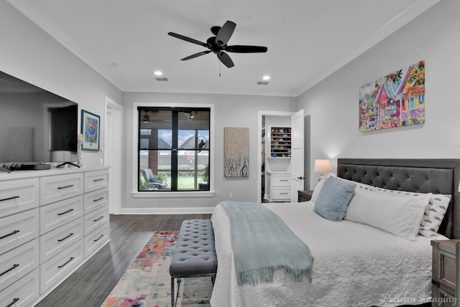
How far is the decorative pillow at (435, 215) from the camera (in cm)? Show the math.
Edges: (440, 193), (430, 230)
Physical span ~ 31.4 cm
Span in the image = sqrt((440 - 430)**2 + (230 - 193)**2) = 38 px
Focal length ~ 230 px
Distance from the camera = focal length * physical span / span in the image = 230 * 31.4 / 38 = 190.1 cm
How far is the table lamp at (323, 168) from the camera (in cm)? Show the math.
Edges: (319, 159), (319, 181)
Physical span ~ 33.8 cm
Span in the image = 181 - 159 = 22 px
Distance from the camera = focal length * physical span / span in the image = 230 * 33.8 / 22 = 353.4 cm
